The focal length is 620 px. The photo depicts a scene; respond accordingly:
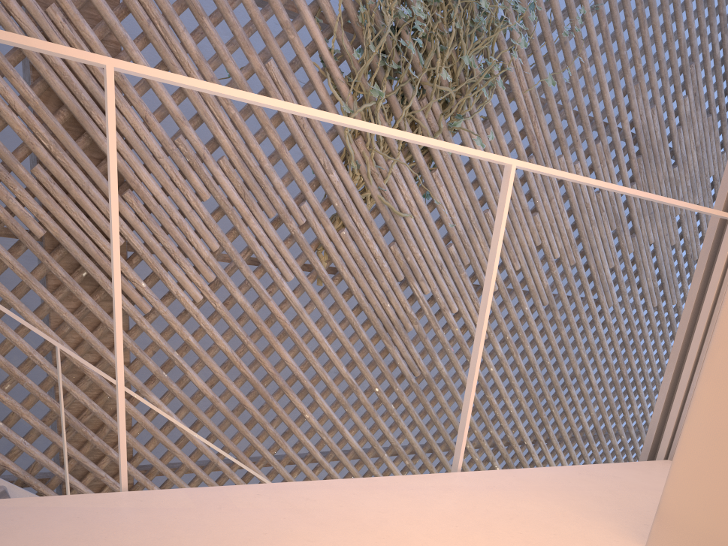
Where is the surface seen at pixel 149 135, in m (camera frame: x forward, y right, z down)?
(2.16, -0.64, -0.38)

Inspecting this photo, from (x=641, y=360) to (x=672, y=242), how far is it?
0.65 meters

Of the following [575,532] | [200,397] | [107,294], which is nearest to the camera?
[575,532]

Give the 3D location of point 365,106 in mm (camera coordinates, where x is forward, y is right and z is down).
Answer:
(2510, 4, -524)

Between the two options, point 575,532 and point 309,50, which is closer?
point 575,532

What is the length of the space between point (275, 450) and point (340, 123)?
1823mm

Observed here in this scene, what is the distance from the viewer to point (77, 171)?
2.04 meters

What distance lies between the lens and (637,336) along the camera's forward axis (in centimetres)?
374

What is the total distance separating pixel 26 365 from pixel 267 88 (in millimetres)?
1177

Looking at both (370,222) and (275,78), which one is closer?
(275,78)

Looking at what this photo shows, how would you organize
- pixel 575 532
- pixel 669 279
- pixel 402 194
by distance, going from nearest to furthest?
pixel 575 532
pixel 402 194
pixel 669 279

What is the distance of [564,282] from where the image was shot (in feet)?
16.6

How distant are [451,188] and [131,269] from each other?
135 cm

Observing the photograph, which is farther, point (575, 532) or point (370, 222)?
point (370, 222)

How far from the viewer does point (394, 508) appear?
0.83 m

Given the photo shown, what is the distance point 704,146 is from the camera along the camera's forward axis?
3.82 meters

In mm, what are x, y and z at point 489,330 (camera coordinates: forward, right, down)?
(3055, 593, 257)

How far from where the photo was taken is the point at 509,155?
9.88 feet

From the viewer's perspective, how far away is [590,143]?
3302mm

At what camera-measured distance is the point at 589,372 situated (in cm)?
354

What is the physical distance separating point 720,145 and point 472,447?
2174 mm

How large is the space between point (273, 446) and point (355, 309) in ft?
2.17

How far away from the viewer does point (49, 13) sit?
6.61 ft
